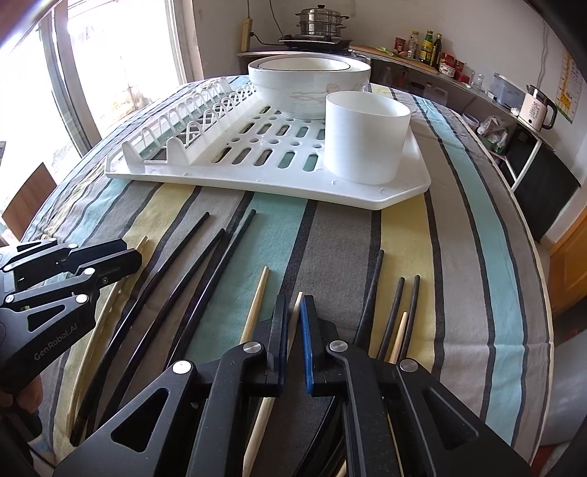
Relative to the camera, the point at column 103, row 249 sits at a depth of 0.128 m.
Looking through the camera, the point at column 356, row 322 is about 0.123 m away.
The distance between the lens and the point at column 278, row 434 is 0.087 m.
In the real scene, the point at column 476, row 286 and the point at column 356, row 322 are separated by 0.107 m, point to point.
